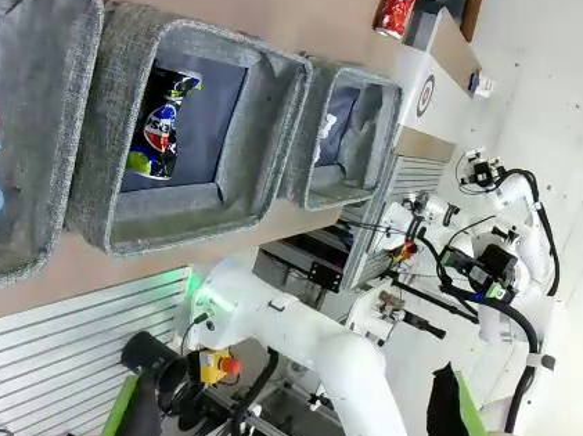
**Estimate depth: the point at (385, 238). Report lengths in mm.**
2081

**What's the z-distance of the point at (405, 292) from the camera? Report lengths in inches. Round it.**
99

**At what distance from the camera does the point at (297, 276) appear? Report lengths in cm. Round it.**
238

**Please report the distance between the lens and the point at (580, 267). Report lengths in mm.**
3096

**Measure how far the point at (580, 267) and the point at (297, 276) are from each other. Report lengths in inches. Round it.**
83

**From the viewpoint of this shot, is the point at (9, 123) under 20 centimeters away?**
No.

